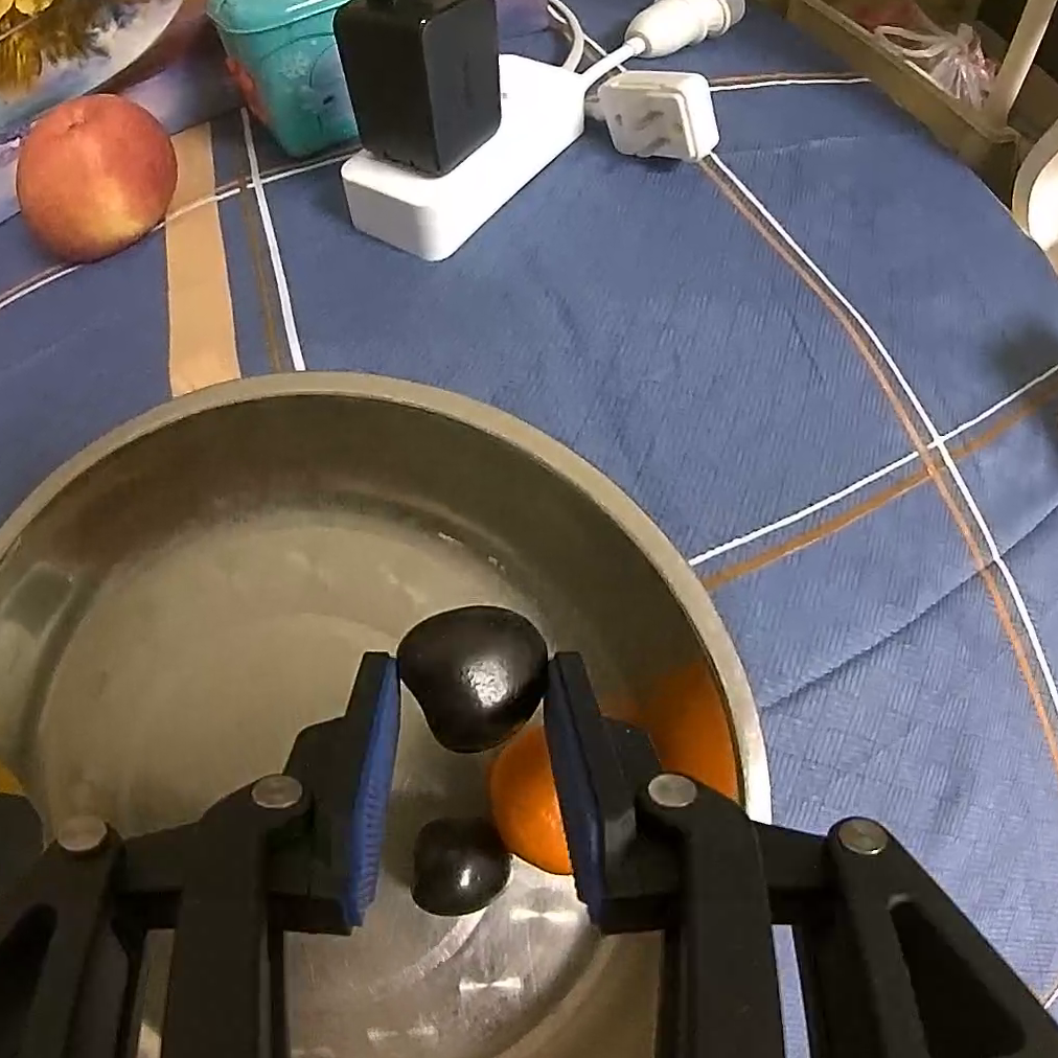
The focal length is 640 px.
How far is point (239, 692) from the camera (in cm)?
16.9
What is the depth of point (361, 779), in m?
0.082
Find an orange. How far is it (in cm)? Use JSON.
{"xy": [522, 782], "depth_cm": 13.0}
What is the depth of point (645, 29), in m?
0.268
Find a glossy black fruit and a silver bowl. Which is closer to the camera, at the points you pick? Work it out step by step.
Glossy black fruit: pixel (476, 664), depth ≈ 11.0 cm
Silver bowl: pixel (185, 598), depth ≈ 17.8 cm
Compare the depths: 11.0 < 17.8
Answer: glossy black fruit
